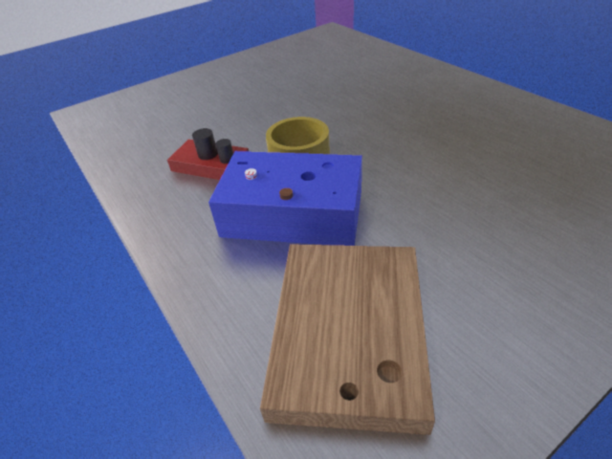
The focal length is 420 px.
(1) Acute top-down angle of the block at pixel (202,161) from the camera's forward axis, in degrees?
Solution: 65 degrees
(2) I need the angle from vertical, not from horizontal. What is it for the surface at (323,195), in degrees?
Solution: 90 degrees
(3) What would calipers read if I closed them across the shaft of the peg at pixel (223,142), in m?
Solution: 0.02 m
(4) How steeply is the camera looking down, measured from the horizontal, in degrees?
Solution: 43 degrees
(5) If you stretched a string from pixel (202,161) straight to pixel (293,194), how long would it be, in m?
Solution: 0.20 m
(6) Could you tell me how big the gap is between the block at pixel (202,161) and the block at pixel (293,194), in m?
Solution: 0.02 m
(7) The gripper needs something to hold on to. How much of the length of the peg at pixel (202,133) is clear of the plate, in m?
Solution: 0.04 m
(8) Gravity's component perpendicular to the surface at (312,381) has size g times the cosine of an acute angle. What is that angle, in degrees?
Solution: 0 degrees
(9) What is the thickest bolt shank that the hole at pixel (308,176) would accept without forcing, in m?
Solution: 0.02 m
